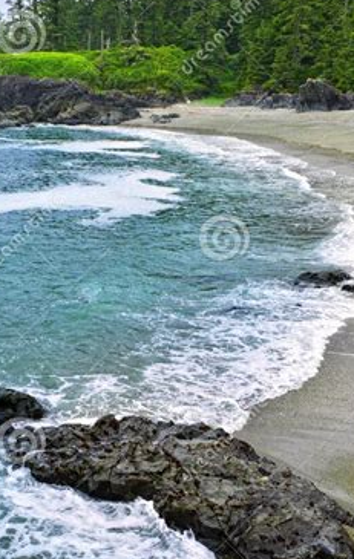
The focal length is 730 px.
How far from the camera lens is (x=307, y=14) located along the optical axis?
76.4 m

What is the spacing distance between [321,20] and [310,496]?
74.8 m

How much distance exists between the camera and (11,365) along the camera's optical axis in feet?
48.7

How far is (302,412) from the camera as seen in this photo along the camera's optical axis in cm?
1253

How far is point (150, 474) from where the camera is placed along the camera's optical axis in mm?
9814

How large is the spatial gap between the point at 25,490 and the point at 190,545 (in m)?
2.68

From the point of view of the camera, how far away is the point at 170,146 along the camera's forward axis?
187 feet

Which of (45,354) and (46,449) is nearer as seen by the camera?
(46,449)

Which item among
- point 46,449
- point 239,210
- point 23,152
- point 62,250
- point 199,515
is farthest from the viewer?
point 23,152

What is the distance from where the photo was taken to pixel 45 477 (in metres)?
10.3

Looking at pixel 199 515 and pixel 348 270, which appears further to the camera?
pixel 348 270

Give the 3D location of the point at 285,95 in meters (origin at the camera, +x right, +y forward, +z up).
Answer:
(10.47, 74.19, 17.75)

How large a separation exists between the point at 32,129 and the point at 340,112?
32.1 m

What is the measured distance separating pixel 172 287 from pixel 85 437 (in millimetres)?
10207

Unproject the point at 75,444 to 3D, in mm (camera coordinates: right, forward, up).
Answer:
(-1527, 10745, -2501)

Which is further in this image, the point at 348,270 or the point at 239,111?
the point at 239,111

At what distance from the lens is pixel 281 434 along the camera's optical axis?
1181 centimetres

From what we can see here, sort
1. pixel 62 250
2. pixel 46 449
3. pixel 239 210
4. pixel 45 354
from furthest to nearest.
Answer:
pixel 239 210
pixel 62 250
pixel 45 354
pixel 46 449

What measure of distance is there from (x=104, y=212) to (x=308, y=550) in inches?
978

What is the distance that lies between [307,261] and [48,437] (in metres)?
13.9

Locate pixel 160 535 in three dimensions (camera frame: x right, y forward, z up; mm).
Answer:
(-210, 9107, -3295)

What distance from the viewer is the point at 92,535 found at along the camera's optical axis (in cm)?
910

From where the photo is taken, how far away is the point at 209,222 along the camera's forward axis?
2906cm
